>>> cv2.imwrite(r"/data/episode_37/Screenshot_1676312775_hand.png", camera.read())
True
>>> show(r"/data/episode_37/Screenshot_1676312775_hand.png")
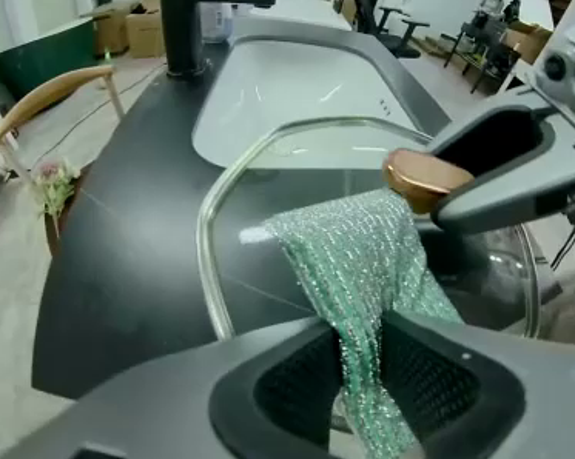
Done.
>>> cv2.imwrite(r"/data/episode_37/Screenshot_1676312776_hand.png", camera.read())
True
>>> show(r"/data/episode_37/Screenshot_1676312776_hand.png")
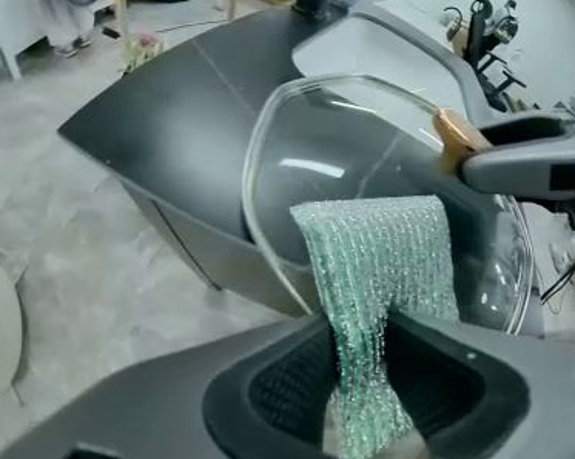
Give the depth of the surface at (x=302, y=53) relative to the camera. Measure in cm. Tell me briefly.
Approximately 25.0cm.
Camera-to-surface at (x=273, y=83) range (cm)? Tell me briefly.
Depth: 21.0cm.
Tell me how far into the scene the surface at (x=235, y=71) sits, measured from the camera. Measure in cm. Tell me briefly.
20.6cm.
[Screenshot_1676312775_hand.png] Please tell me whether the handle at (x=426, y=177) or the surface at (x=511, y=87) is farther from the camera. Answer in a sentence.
The surface at (x=511, y=87), it's more distant.
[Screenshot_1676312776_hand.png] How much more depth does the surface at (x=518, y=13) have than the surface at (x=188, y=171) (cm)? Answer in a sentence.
The surface at (x=518, y=13) is 149.7cm farther back.
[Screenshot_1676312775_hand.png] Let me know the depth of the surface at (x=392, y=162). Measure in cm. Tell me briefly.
Somewhere near 12.6cm.
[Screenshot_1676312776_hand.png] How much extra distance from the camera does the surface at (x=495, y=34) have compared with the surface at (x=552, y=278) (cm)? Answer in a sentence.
That's about 65.8cm.
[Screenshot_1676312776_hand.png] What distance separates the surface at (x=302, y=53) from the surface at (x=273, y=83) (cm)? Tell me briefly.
Somewhere around 9.3cm.
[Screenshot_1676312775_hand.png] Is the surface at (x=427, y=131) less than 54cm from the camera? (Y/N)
Y.
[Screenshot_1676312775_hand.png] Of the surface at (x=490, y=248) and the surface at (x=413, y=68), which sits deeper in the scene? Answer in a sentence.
The surface at (x=413, y=68) is deeper.
